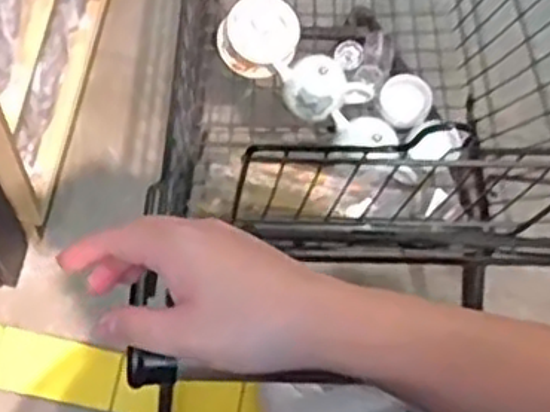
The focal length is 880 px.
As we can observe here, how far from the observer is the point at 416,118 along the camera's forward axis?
108.8 centimetres

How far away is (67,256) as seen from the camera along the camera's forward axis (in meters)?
0.456

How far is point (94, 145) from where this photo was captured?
1505mm

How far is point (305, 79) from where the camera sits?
107.5 centimetres

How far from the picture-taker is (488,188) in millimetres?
1093

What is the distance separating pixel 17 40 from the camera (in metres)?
1.074

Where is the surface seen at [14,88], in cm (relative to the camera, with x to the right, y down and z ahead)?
(-32.4, -14.6, 107.1)

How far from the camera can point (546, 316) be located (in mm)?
1464

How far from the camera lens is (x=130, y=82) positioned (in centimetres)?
155.5

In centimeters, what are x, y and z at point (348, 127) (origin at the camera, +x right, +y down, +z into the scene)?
(8.7, -9.5, 109.5)

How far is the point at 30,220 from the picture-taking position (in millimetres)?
1369

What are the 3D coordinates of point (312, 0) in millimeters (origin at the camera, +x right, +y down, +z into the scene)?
(48, -275, 1210)
